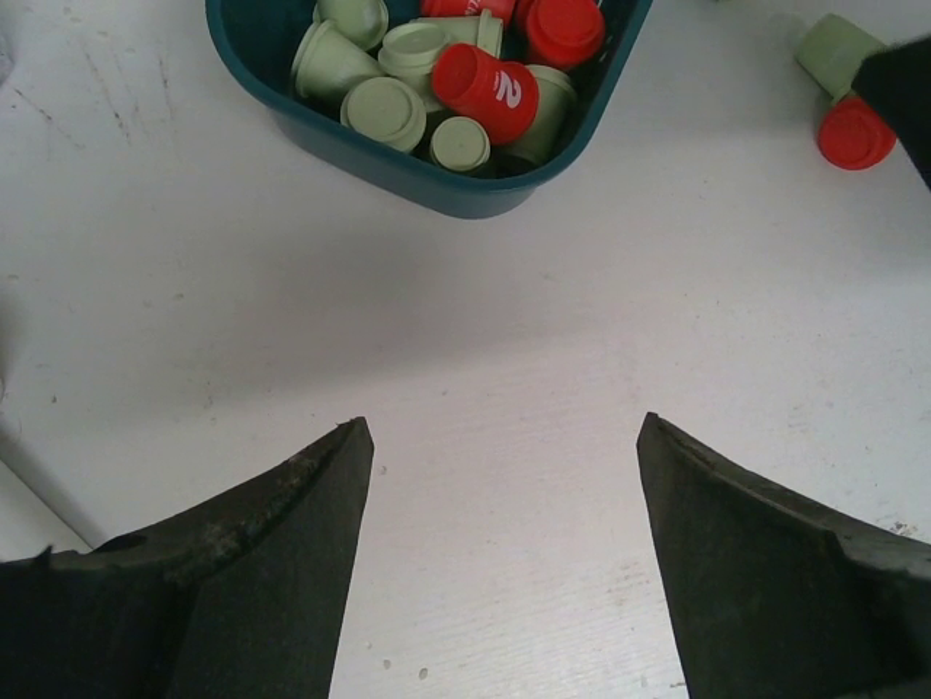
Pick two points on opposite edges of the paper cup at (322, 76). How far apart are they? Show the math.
Physical span ≈ 3.2 cm
Endpoints: (305, 97), (352, 44)
Apparent span = √((352 - 305)² + (97 - 44)²) = 71 px
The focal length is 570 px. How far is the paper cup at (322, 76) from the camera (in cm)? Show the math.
Depth = focal length · physical span / apparent span = 570 · 3.2 / 71 = 25.7 cm
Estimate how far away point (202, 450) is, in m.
0.254
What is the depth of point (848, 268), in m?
0.304
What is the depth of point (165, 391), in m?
0.256
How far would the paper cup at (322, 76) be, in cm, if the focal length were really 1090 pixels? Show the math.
Depth = focal length · physical span / apparent span = 1090 · 3.2 / 71 = 49.1 cm
